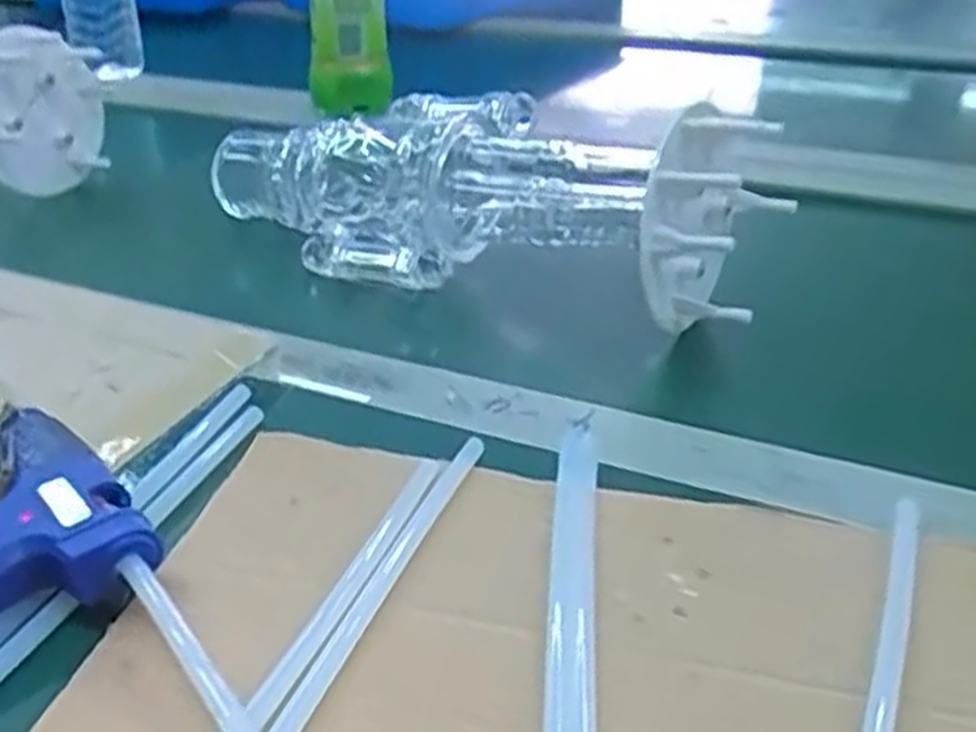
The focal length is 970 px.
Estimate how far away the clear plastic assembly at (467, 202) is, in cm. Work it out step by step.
Opposite edges: (209, 184), (797, 209)
Real span ≈ 31.9 cm
Apparent span = √((797 − 209)² + (209 − 184)²) = 589 px
Distance = focal length × real span / apparent span = 970 × 31.9 / 589 = 52.5 cm
